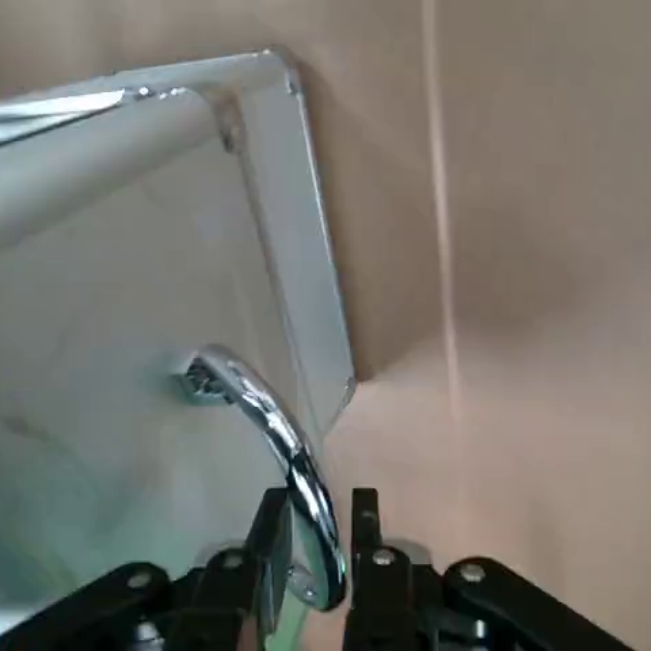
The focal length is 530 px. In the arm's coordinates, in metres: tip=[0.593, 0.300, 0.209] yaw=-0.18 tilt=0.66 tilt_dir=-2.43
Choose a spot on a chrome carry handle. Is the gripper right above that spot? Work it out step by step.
Chrome carry handle: pixel (219, 379)
Spot straight below the gripper: (490, 237)
Gap right in the picture ≈ -0.042 m
Gap up in the picture ≈ 0.027 m (as if seen from straight overhead; perspective puts the point's pixel below the landing spot)
Picture right, in the arm's axes = (cos(yaw), sin(yaw)) = (cos(-0.18), sin(-0.18)) = (0.984, -0.179)
Picture up, in the arm's axes = (-sin(yaw), cos(yaw)) = (0.179, 0.984)
Move = gap right * picture right + gap up * picture up = -0.042 * (0.984, -0.179) + 0.027 * (0.179, 0.984) = (-0.036, 0.034) m
Goal = tip + move = (0.593, 0.300) + (-0.036, 0.034) = (0.557, 0.334) m
Length of the move = sqrt((-0.036)^2 + 0.034^2) = 0.050 m
Lined up (within 0.02 m)? 0.050 >= 0.02, so no
